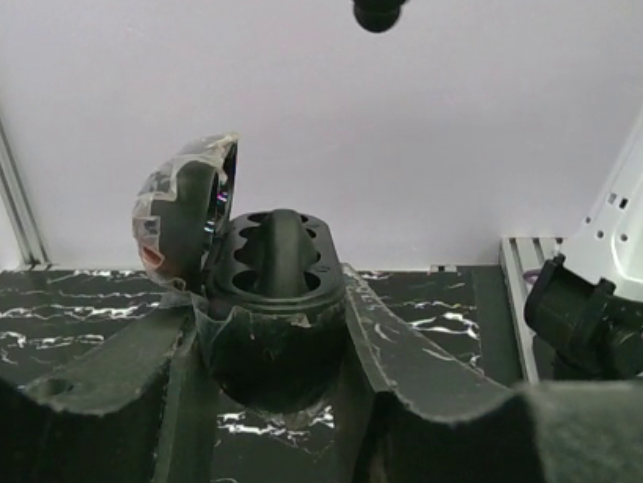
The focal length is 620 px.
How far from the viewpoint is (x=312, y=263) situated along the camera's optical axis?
11.5 centimetres

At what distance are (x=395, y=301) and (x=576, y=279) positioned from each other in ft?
0.934

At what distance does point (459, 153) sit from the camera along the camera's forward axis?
811 mm

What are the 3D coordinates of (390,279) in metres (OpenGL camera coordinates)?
(0.088, -0.048, -0.809)

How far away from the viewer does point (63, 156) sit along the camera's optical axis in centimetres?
89.4

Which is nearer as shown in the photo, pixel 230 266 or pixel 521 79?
pixel 230 266

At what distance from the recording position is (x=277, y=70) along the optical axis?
2.576 feet

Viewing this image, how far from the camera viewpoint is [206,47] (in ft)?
2.568

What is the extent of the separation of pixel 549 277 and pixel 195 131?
0.520 meters

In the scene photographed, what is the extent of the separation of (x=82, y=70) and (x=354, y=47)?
379 mm

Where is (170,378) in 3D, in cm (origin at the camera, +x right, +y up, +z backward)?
(-2.0, -1.8, -8.2)

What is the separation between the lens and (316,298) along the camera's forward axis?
0.337 ft

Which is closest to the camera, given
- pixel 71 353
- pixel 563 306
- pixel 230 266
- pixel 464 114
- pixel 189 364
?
pixel 189 364

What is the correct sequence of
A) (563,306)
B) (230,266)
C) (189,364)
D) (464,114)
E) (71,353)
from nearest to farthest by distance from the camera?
(189,364)
(230,266)
(563,306)
(71,353)
(464,114)

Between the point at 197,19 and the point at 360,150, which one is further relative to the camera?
the point at 360,150

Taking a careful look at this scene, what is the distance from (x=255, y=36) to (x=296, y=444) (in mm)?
490

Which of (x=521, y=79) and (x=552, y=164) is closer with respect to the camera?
(x=521, y=79)

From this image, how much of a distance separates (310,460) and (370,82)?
45.8cm

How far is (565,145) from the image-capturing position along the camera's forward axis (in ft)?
2.593

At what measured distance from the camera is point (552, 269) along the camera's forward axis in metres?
0.525

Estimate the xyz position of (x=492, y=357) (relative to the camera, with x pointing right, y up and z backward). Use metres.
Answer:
(0.179, -0.121, -0.666)

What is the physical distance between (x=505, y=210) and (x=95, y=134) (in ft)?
1.936

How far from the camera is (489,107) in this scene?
0.775 meters
